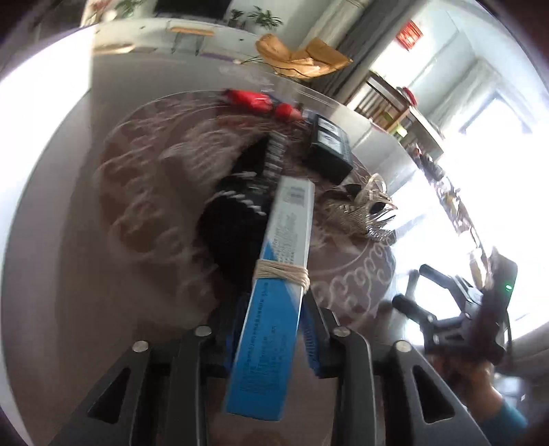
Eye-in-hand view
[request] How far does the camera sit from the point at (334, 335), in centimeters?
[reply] 7.5 cm
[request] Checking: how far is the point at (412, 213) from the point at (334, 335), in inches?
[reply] 15.1 in
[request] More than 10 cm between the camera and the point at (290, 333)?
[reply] no
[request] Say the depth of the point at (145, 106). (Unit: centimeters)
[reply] 18.1 cm
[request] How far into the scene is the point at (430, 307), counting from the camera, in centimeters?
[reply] 23.0 cm
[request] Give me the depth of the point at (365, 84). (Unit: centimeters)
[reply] 168.1 cm
